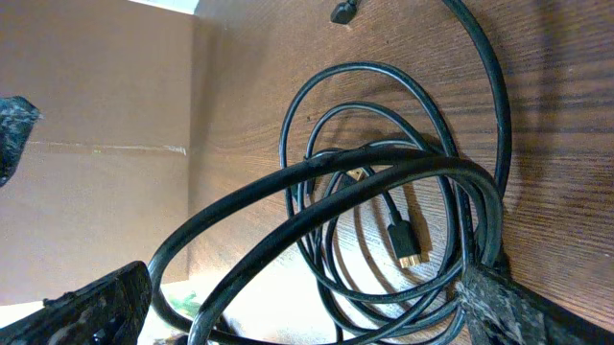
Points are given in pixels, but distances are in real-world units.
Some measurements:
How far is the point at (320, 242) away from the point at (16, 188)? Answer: 0.872 meters
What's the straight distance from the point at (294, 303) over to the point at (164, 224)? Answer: 0.710 meters
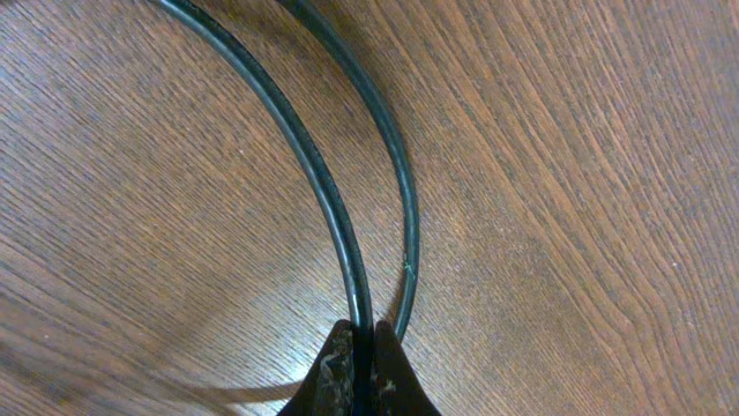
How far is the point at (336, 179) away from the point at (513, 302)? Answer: 0.095 meters
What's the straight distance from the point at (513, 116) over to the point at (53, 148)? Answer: 0.153 meters
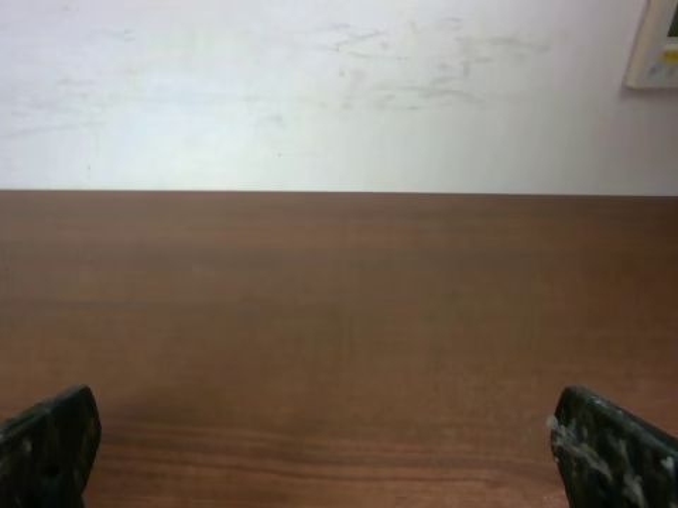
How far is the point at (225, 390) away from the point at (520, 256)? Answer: 0.329 meters
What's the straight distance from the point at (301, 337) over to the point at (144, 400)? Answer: 0.124 meters
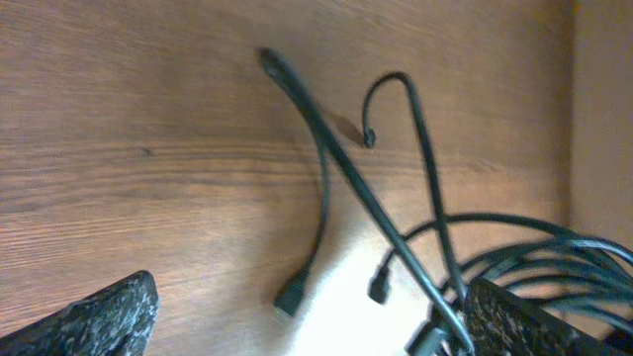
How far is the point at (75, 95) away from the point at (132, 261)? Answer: 0.113 meters
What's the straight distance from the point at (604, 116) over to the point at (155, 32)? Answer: 0.883 meters
